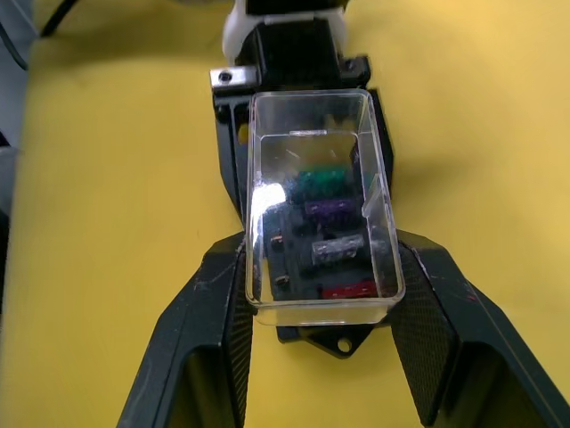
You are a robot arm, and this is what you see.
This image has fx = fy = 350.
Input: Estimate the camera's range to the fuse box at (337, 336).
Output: 114 mm
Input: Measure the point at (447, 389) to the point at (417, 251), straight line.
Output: 27 mm
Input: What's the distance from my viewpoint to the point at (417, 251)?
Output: 77 mm
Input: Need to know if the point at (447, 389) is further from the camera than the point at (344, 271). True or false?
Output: false
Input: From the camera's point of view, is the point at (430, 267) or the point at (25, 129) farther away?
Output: the point at (25, 129)
